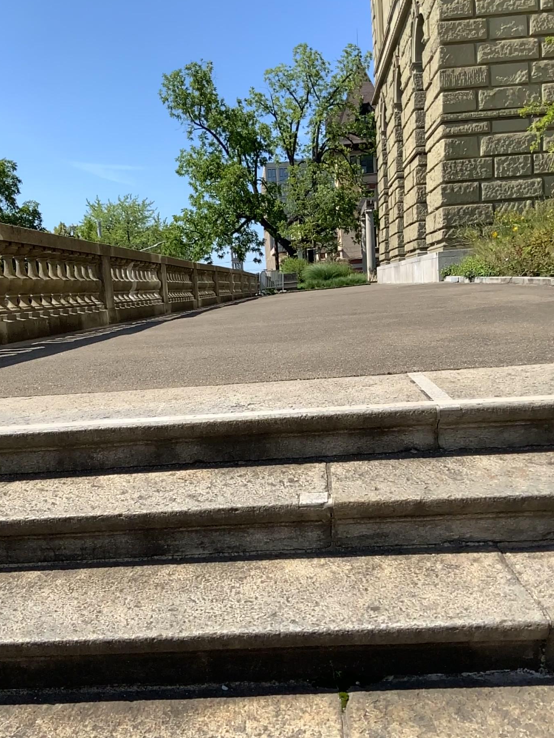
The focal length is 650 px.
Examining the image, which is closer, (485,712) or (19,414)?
(485,712)

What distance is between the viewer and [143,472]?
6.05 ft

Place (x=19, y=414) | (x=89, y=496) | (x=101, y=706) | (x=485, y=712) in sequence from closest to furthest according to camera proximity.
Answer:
(x=485, y=712) < (x=101, y=706) < (x=89, y=496) < (x=19, y=414)

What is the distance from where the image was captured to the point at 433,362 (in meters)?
2.51

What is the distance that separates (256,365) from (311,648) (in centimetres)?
150

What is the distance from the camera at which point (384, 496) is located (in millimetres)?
1578

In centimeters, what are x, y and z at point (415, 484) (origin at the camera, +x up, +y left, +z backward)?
(-29, -35, -164)

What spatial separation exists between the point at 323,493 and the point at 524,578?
0.49 meters

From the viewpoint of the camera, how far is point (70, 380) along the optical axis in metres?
2.73

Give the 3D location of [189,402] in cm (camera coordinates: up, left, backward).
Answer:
(-10, 27, -204)

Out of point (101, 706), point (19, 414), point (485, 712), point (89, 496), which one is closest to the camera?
point (485, 712)

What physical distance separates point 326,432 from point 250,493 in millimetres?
344

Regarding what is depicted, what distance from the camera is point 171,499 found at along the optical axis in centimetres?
166

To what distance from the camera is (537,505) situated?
156cm

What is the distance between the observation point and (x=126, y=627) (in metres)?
1.34

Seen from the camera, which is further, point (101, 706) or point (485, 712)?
point (101, 706)

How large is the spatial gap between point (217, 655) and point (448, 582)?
0.52 meters

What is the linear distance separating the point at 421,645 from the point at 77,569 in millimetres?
856

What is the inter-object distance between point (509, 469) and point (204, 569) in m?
0.82

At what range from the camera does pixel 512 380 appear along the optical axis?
2155 mm

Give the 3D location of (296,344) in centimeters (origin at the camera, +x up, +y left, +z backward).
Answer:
(12, -10, -320)

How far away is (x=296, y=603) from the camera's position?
136 cm
